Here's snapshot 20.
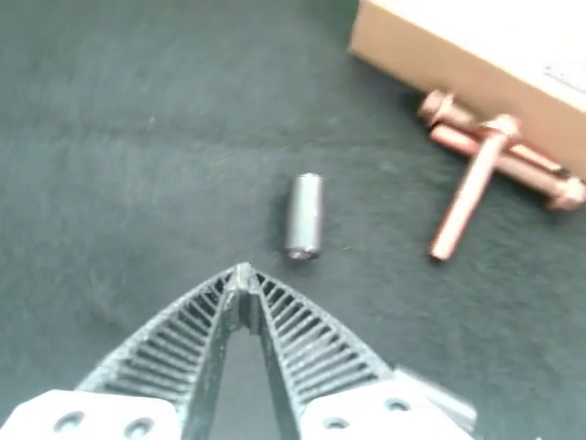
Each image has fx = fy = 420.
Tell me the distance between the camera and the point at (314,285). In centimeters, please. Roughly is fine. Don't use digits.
Nineteen centimetres.
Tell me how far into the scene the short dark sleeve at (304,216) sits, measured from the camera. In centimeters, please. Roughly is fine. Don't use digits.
Eighteen centimetres.
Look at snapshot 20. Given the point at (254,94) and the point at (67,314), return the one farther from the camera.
The point at (254,94).
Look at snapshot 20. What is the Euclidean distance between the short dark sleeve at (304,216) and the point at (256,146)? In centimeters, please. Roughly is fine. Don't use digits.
Five centimetres.
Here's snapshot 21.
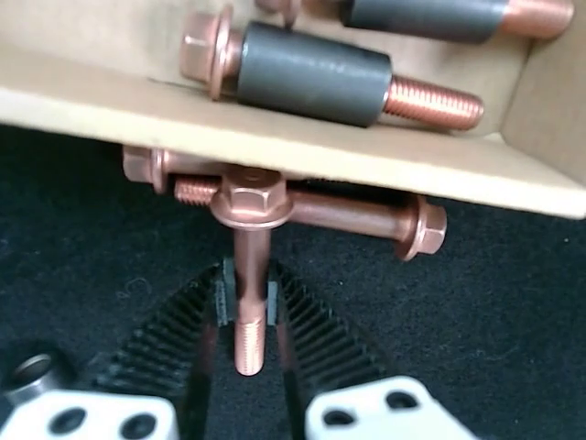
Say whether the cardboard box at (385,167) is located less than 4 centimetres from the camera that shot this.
Nope.
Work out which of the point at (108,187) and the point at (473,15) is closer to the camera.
The point at (473,15).
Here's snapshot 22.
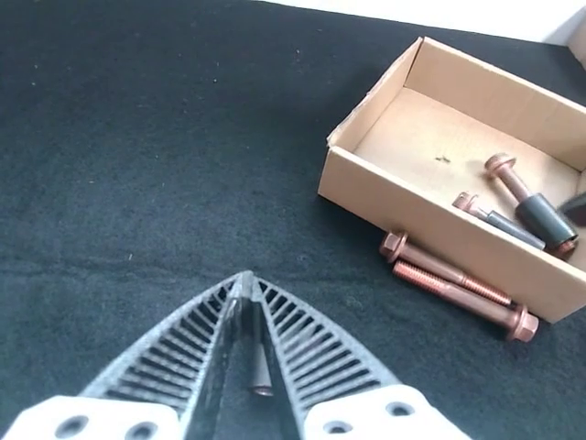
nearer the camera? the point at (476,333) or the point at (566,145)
The point at (476,333).
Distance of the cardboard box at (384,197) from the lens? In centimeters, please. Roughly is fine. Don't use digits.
Twenty-two centimetres.
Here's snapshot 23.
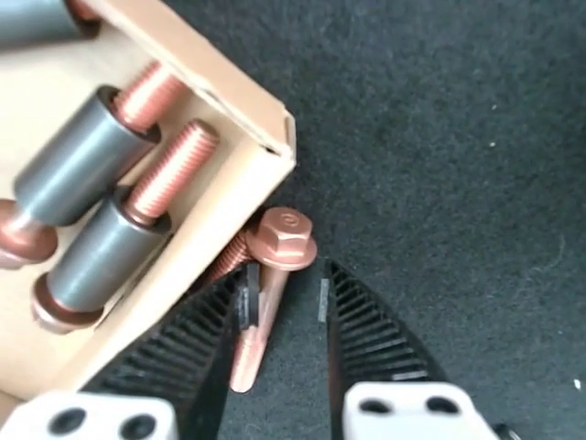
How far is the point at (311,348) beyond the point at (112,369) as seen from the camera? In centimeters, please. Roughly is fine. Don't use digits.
Eleven centimetres.
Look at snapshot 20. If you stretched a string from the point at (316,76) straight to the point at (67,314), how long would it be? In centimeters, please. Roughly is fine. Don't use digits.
Seventeen centimetres.
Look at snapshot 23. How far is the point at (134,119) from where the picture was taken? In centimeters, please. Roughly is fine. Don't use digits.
Eleven centimetres.
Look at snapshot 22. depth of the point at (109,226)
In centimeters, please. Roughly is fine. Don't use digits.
Twenty-two centimetres.
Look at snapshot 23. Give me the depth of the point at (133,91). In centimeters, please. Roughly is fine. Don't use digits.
Eleven centimetres.
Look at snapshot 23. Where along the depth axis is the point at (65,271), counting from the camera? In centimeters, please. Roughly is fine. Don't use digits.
Fourteen centimetres.
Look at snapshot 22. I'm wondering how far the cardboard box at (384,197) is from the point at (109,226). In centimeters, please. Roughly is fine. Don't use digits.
Fifteen centimetres.
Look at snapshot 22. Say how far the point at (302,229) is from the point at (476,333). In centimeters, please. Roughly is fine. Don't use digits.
Eleven centimetres.
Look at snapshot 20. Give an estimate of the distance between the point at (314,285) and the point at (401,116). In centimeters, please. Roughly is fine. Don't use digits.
Ten centimetres.
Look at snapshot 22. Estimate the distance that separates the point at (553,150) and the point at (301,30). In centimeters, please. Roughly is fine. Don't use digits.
Twenty-two centimetres.
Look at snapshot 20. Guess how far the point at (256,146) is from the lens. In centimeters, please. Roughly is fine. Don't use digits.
Twenty-one centimetres.
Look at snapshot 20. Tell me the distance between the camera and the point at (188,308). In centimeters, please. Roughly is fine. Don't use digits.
Eleven centimetres.
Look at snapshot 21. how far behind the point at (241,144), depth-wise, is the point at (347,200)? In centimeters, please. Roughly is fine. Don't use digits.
Four centimetres.
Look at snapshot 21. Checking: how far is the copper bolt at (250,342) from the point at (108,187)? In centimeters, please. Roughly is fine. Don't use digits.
Six centimetres.
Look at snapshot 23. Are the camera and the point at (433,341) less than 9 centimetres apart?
Nope.
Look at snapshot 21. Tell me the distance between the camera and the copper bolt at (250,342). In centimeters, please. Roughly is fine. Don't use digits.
Twelve centimetres.
